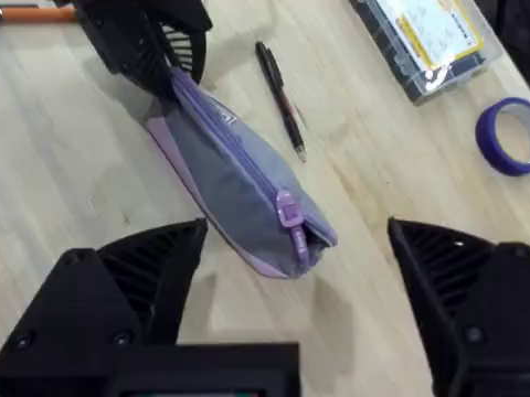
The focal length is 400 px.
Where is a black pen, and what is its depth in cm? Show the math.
Position in the image: (281, 97)
Edges: (260, 42), (304, 161)
Apparent span = sqrt((304 - 260)**2 + (161 - 42)**2) = 127 px
Actual span ~ 14.2 cm
Depth = focal length * actual span / apparent span = 400 * 14.2 / 127 = 44.7 cm
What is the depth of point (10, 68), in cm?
38.7
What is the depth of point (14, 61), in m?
0.39
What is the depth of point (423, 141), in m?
0.48
